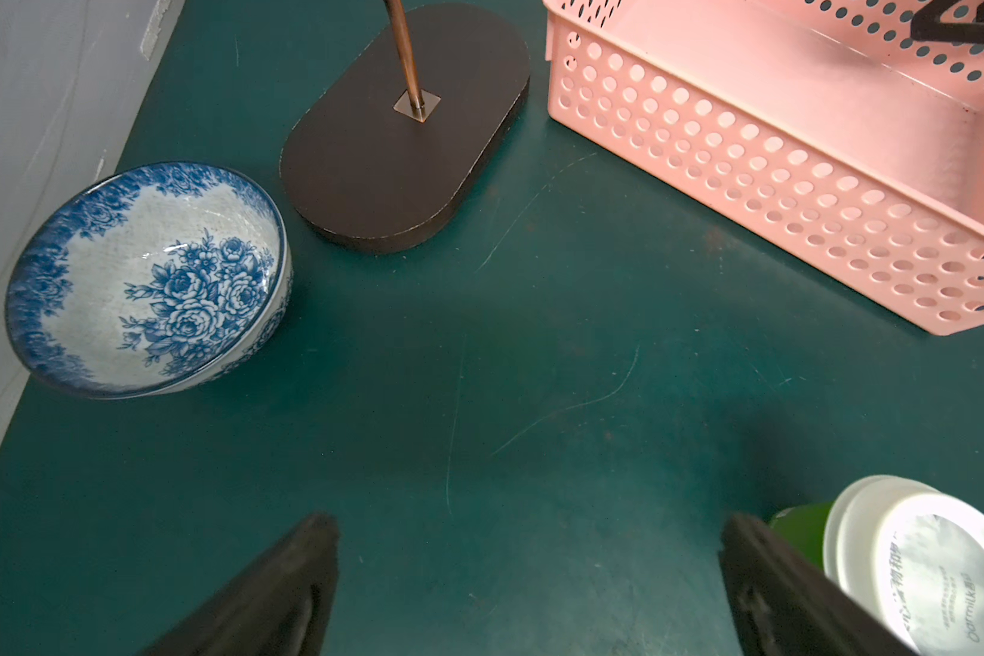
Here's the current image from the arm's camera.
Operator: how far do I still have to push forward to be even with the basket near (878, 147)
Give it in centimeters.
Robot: 27.0 centimeters
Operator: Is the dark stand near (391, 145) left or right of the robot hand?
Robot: left
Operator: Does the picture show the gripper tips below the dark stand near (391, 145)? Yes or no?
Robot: yes
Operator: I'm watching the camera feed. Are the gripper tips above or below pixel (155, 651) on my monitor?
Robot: above
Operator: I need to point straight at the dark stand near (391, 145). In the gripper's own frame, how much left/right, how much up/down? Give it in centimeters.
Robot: left by 9.3 centimeters, then up by 6.1 centimeters
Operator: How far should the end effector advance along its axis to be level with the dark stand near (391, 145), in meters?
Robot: 0.223 meters
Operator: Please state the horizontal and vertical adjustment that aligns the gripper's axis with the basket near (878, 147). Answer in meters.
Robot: right by 0.270 meters, then up by 0.055 meters
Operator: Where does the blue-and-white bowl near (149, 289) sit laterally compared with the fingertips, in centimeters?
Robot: left by 21.3 centimeters
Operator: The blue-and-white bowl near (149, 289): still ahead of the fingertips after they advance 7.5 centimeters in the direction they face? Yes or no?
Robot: yes
